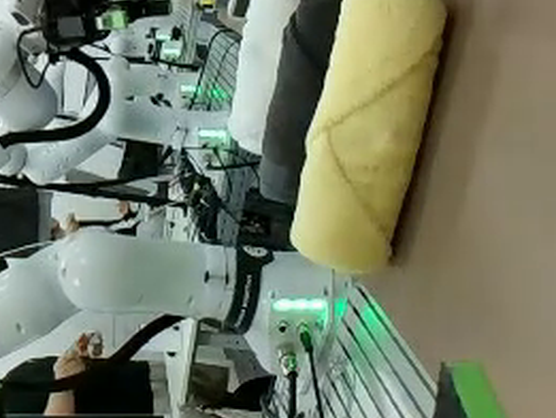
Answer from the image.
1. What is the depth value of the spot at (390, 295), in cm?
59.0
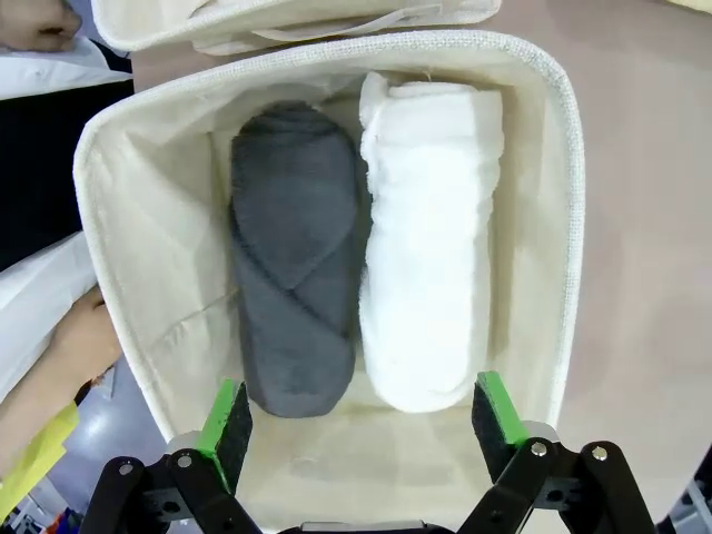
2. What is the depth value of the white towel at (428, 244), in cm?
20.8
